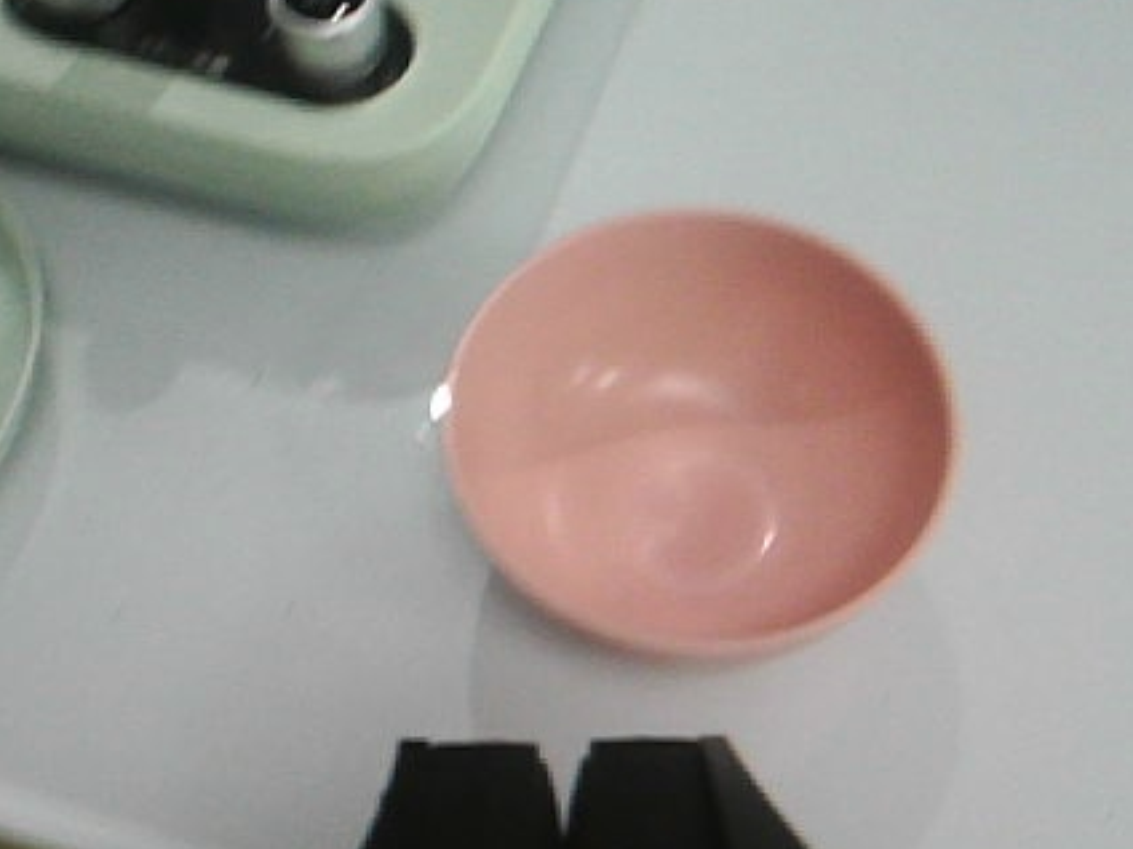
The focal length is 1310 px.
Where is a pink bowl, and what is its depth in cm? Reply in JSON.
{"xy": [698, 433], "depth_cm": 39.5}
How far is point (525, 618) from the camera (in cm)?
38.0
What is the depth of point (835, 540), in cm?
36.4
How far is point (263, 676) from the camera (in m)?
0.370
